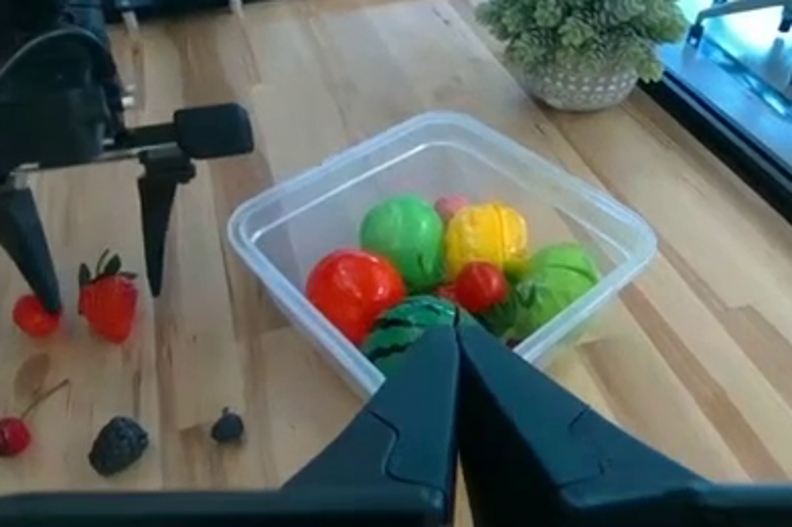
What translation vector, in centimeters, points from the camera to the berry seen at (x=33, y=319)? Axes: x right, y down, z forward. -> [-20.2, 4.3, 36.7]
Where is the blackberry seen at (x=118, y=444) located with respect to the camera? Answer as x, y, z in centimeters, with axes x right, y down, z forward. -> [-13.2, 9.7, 31.5]
